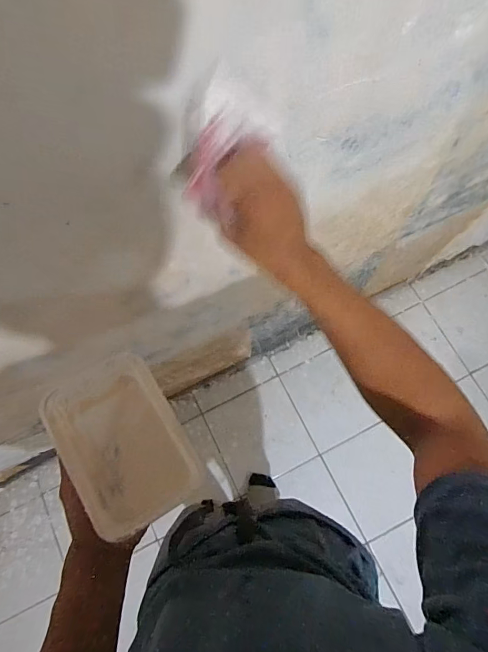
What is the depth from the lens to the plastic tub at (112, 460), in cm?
44.3
